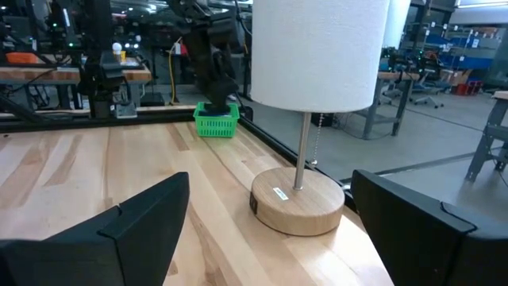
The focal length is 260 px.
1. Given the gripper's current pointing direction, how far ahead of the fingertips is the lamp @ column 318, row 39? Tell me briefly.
0.175 m more.
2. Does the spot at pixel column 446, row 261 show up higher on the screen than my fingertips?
No.
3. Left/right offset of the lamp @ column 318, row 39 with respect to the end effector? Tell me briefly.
Approximately 0.055 m right.
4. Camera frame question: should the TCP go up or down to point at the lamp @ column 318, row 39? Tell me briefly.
In the picture, up.
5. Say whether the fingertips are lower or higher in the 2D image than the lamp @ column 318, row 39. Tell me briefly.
In the 2D image, the fingertips appear lower than the lamp @ column 318, row 39.
